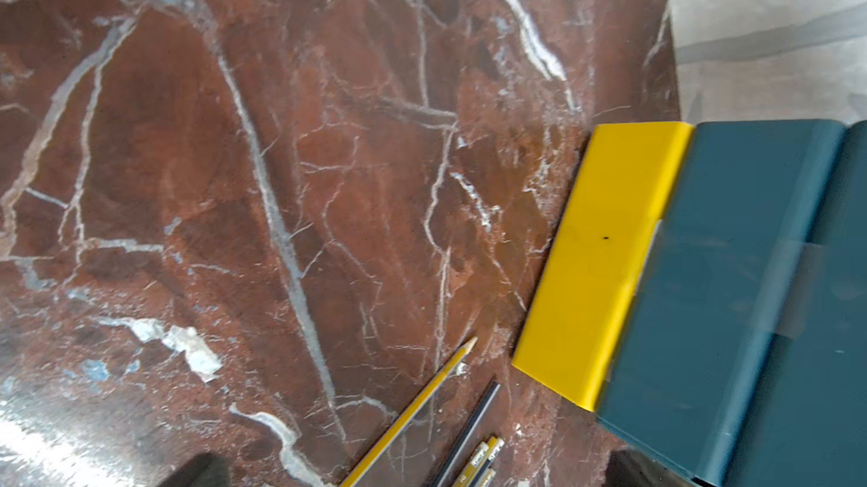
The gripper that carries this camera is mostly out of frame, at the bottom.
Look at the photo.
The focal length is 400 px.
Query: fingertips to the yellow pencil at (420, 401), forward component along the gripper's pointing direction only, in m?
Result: 0.138 m more.
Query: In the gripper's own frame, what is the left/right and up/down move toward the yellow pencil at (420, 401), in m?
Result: Move the gripper 0.003 m to the right and 0.124 m down.
